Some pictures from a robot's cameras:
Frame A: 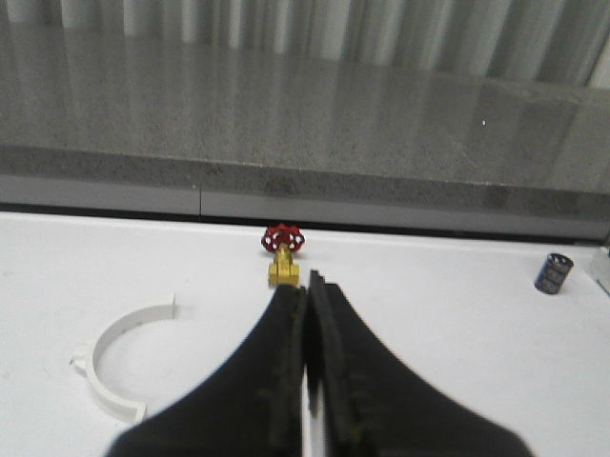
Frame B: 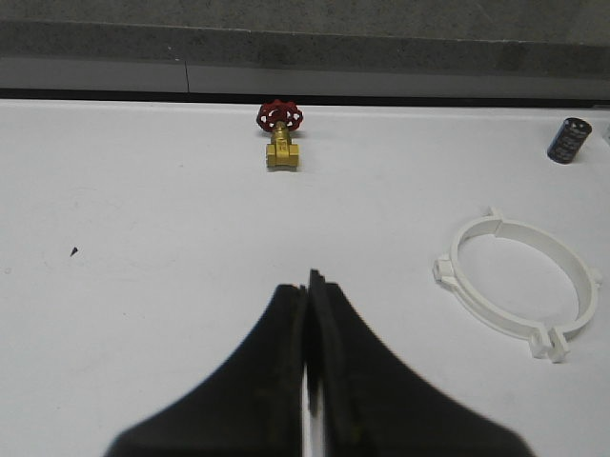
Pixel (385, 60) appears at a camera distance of 556 mm.
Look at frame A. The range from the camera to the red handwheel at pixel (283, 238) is 560 mm.
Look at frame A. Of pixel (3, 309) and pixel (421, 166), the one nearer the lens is pixel (3, 309).
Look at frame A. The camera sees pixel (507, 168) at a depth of 636 mm.
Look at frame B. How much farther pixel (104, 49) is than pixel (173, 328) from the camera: 154 mm.
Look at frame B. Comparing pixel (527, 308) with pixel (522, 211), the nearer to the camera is pixel (527, 308).
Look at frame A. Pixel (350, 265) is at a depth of 578 mm.
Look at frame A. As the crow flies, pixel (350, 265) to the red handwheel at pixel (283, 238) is 91 mm.
